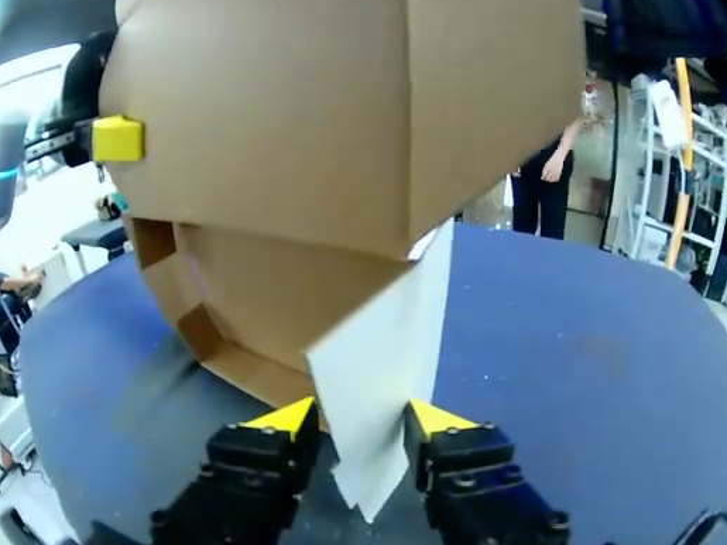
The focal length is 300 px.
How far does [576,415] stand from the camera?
15.5 centimetres

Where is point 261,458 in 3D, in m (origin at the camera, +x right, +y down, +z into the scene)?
(-0.028, 0.051, 0.066)

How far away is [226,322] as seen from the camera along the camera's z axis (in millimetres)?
229

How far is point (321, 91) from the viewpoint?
0.228 ft

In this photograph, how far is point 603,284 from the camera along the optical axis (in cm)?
32.5

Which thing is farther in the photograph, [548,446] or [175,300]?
[175,300]

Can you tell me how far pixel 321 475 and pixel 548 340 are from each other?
227mm

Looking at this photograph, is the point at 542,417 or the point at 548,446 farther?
the point at 542,417

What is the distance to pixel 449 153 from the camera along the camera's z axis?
0.065 meters

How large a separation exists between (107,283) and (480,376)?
1.981 feet

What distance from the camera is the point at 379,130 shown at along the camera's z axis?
0.069 metres

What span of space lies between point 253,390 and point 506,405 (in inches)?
7.35

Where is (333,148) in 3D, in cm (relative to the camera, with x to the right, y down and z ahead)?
(-0.8, -3.4, 7.7)

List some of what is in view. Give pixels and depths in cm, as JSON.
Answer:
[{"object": "box", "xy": [338, 93], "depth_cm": 6.8}]

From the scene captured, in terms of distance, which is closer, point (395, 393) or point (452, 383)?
point (395, 393)

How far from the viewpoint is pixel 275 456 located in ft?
0.218

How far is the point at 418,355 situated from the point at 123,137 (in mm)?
179

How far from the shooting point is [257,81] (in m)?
0.074
